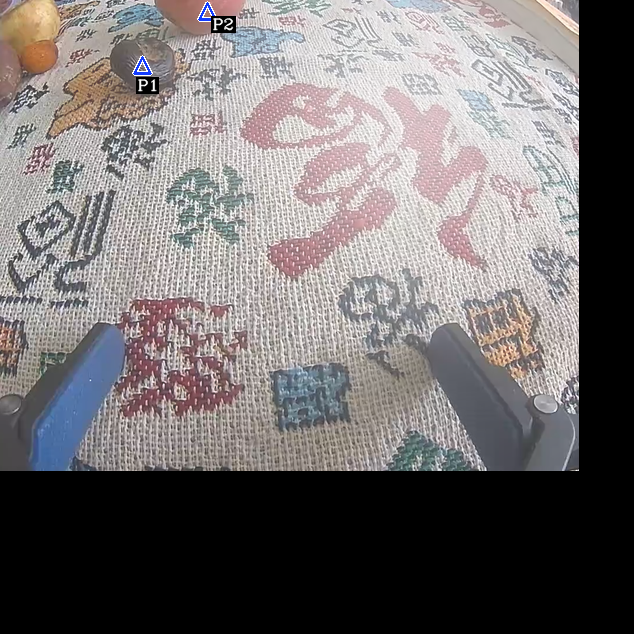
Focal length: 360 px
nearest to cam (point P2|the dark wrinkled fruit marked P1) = the dark wrinkled fruit marked P1
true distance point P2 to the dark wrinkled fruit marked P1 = 0.073 m
